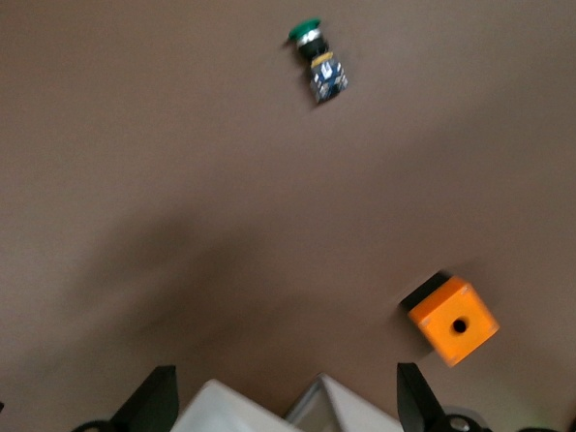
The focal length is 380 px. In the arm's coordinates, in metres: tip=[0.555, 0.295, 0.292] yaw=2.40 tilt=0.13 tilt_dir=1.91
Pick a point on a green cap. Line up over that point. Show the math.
Green cap: at (311, 24)
Going straight down, the gripper lands at: (272, 240)
Gap right in the image ≈ 0.046 m
Gap up in the image ≈ 0.235 m
Image right, in the arm's axes = (cos(yaw), sin(yaw)) = (cos(2.40), sin(2.40)) = (-0.737, 0.675)
Image up, in the arm's axes = (-sin(yaw), cos(yaw)) = (-0.675, -0.737)
Move = gap right × image right + gap up × image up = 0.046 × (-0.737, 0.675) + 0.235 × (-0.675, -0.737) = (-0.193, -0.142) m
New position = tip + move = (0.555, 0.295) + (-0.193, -0.142) = (0.362, 0.153) m
Distance to move = √((-0.193)² + (-0.142)²) = 0.240 m
Lined up before the move (within 0.02 m)? 0.240 ≥ 0.02, so no
